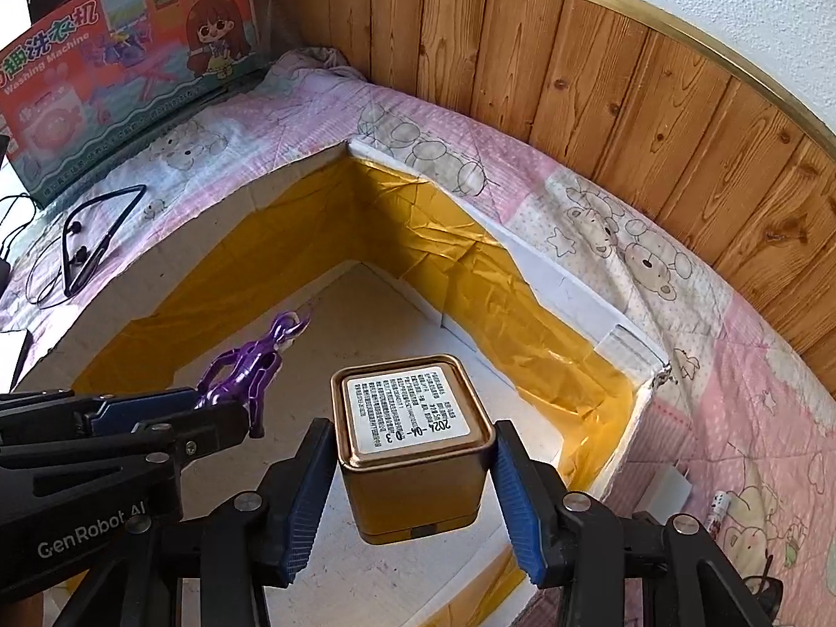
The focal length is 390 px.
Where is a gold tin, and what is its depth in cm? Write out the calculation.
Location: (413, 428)
Edge pixels: (339, 459), (494, 435)
Apparent span = sqrt((494 - 339)^2 + (459 - 435)^2) = 157 px
Real span ≈ 4.6 cm
Distance from the camera = focal length * real span / apparent span = 390 * 4.6 / 157 = 11.4 cm
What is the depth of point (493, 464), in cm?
11.1
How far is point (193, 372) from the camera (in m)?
0.241
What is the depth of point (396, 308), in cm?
29.4
